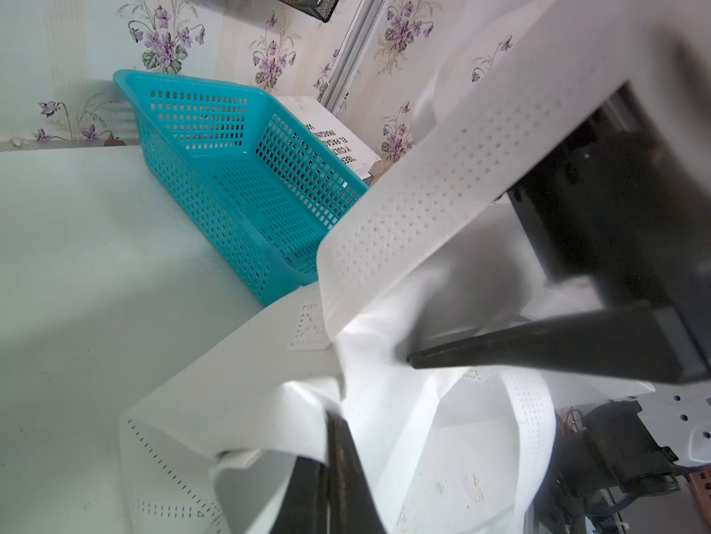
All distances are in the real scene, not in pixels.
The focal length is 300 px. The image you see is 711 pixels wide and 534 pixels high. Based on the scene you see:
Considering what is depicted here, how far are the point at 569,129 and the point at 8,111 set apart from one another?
1.762 ft

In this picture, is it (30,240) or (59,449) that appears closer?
(59,449)

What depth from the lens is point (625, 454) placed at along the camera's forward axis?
0.39m

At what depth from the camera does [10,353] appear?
0.685 ft

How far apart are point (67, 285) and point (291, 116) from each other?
39.4 centimetres

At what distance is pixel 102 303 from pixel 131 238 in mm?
86

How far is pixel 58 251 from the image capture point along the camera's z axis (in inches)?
10.65

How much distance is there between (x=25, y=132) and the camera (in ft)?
1.11

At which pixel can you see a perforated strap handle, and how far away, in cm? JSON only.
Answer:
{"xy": [440, 208], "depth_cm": 8.9}

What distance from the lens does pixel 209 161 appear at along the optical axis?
47.6 centimetres

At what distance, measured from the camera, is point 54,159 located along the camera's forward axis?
32.8 centimetres

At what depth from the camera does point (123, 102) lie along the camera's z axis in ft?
1.34

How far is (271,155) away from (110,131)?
0.804 feet

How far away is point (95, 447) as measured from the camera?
207 mm

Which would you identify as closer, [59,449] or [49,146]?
[59,449]

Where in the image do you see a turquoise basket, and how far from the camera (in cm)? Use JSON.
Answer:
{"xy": [241, 185], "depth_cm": 48.6}

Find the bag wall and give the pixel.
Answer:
(209, 384)

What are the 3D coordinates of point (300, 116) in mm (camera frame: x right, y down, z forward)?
(-112, -281, 587)

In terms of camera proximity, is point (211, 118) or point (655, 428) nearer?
point (655, 428)

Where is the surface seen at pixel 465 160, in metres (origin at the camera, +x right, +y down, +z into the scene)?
(0.031, -0.028, 0.087)
